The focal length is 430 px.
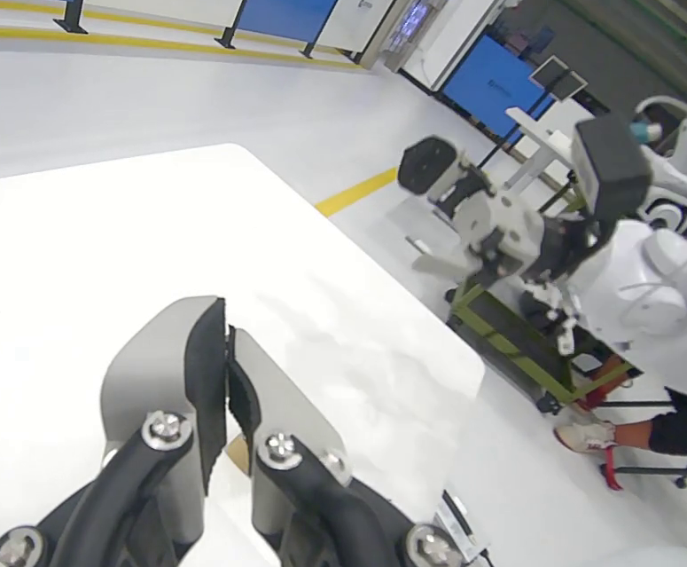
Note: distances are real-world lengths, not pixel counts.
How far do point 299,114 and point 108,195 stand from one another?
285.0 centimetres

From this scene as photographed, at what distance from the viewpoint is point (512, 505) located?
1.734 metres

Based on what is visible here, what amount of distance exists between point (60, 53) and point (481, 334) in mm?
2438

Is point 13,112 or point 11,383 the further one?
point 13,112

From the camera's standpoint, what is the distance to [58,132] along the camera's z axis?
4.910ft

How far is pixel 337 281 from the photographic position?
2.208ft

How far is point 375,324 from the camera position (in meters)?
0.652

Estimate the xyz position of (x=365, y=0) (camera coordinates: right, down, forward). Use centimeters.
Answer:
(21.4, -291.4, 481.4)

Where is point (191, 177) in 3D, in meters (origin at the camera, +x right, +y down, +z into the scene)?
(-0.225, -0.160, 0.623)

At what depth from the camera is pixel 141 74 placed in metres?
2.203

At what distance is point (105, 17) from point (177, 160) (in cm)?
242.3

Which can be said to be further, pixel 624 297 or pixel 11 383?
pixel 624 297

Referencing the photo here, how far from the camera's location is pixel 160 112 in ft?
6.752

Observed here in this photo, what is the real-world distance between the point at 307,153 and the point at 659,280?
100.37 inches

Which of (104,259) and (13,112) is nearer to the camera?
(104,259)

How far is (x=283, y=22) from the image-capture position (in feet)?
13.087

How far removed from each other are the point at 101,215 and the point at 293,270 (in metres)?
0.272

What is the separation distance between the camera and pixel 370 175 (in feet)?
10.149

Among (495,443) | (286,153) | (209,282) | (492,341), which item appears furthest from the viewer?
(286,153)

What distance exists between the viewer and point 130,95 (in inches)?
78.73

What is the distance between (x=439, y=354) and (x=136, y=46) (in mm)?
2606

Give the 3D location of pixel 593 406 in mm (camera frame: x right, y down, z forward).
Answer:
(1266, 633, 2390)

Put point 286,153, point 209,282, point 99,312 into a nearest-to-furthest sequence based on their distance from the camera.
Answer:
point 99,312 < point 209,282 < point 286,153
